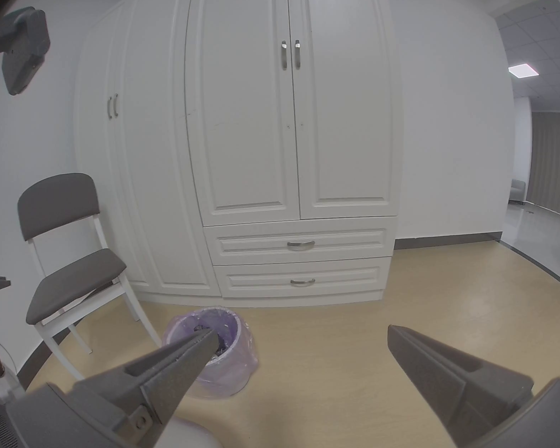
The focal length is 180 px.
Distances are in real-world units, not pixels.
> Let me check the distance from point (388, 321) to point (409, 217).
around 852 mm
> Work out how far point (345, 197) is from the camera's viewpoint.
around 651 mm
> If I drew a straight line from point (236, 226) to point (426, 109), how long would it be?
around 1407 mm
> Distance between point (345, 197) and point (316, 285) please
around 407 mm
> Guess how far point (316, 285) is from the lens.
around 783 mm
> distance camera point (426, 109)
around 909 mm
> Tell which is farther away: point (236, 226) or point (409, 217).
point (409, 217)
